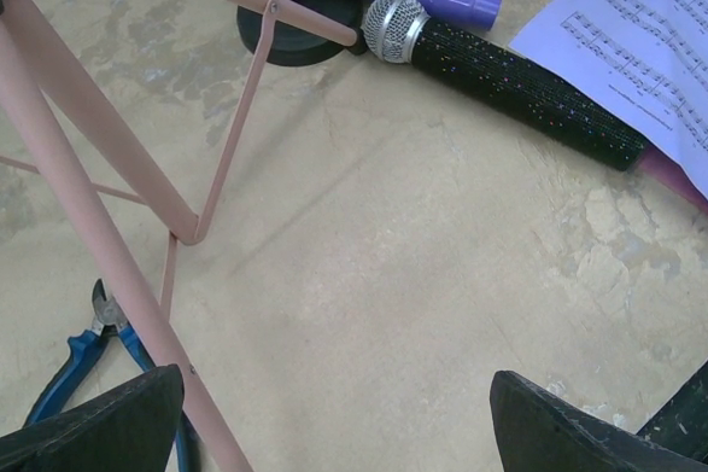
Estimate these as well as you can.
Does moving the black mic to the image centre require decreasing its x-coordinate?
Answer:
yes
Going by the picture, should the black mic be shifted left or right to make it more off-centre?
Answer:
right
